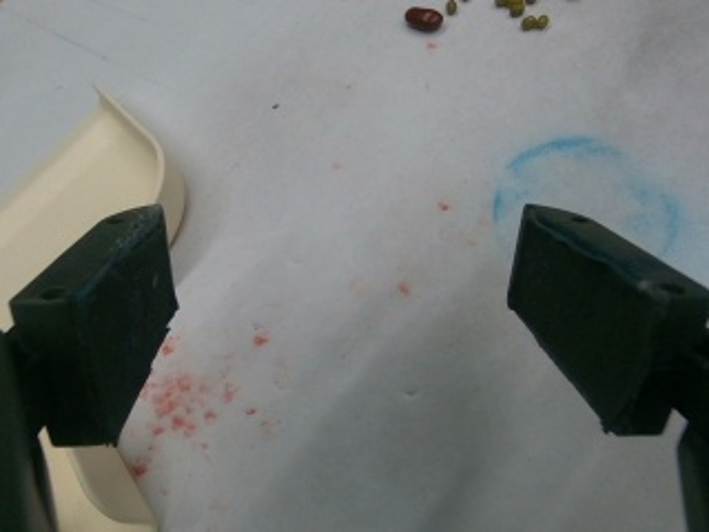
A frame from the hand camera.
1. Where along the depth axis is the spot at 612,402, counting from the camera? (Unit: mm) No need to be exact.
84 mm.
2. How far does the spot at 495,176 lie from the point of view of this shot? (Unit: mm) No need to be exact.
150 mm.
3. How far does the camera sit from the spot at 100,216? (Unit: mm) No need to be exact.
186 mm.
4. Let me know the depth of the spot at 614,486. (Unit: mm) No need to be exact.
108 mm.
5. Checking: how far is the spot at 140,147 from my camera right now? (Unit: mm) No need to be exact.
189 mm.
